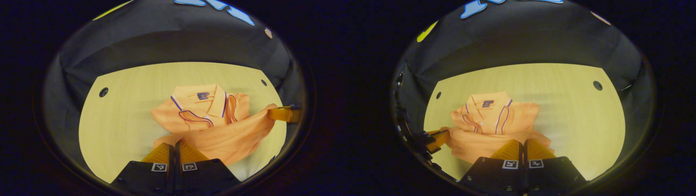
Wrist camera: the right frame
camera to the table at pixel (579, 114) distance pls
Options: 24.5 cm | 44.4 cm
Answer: 24.5 cm
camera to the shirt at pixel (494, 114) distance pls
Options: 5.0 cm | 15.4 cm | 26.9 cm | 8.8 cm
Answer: 26.9 cm
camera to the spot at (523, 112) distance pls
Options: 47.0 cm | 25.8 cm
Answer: 25.8 cm
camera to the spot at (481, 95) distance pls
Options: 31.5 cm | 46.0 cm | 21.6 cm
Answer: 31.5 cm
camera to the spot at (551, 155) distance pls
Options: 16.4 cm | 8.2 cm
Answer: 8.2 cm
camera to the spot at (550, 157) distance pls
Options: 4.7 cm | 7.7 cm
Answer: 7.7 cm
